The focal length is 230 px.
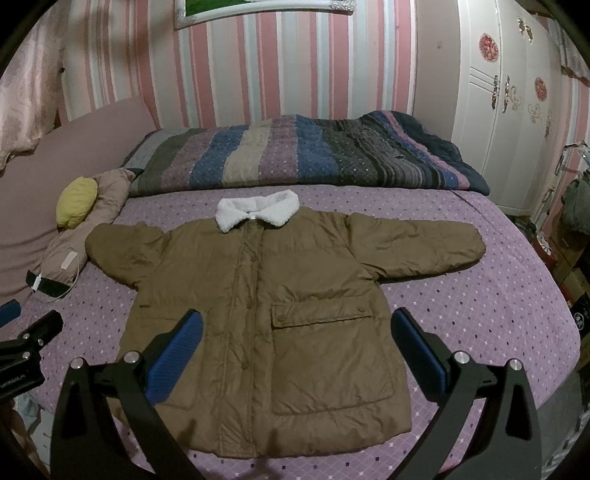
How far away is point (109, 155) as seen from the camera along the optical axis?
3.405ft

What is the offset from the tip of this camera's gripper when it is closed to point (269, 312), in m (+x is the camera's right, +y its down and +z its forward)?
(-0.053, 0.101, 0.309)

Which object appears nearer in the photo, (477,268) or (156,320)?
(156,320)

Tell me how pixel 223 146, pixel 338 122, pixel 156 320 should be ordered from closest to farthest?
pixel 156 320
pixel 223 146
pixel 338 122

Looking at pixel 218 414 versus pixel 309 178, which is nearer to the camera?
pixel 218 414

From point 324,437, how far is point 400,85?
2.106 metres

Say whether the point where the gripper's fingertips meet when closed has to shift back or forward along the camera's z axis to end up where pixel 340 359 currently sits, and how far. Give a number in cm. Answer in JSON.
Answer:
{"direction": "forward", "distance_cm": 22.6}

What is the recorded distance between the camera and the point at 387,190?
86.5 centimetres

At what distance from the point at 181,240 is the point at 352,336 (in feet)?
1.765

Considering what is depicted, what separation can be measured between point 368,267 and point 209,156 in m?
0.895

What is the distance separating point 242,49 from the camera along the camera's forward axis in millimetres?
1212

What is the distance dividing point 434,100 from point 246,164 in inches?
55.93

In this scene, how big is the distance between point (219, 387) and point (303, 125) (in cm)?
140.5

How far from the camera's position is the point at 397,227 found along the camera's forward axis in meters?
0.612

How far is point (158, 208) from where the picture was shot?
0.845m

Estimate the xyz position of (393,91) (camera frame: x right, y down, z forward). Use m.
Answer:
(0.797, -1.233, 1.429)

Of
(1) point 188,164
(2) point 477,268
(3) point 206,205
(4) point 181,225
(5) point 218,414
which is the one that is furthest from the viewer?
(1) point 188,164

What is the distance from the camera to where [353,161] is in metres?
0.899

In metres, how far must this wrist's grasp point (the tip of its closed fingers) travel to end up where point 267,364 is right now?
0.290

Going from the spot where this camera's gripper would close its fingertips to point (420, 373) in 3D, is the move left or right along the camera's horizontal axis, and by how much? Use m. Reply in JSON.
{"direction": "right", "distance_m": 0.052}

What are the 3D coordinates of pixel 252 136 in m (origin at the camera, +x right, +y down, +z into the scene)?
(-0.241, -0.603, 1.172)

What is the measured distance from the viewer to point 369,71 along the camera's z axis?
133.5 cm

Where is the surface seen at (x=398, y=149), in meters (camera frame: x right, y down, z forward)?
(0.542, -0.489, 1.036)

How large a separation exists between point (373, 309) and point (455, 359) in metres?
0.397

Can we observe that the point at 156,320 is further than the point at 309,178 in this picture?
No

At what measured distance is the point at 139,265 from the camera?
1.806 ft

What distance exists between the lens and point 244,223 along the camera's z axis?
679mm
